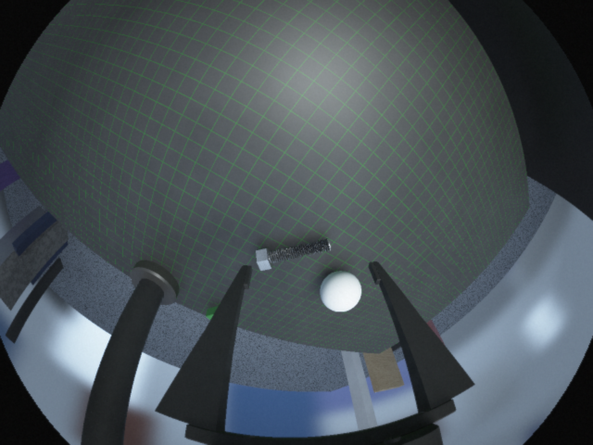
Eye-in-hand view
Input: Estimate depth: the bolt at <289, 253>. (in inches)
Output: 8.9
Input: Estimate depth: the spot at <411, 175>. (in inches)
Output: 8.1
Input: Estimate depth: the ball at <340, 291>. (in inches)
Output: 9.0
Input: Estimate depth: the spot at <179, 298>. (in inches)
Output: 11.2
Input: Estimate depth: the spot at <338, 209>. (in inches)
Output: 8.7
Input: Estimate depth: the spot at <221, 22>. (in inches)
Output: 4.3
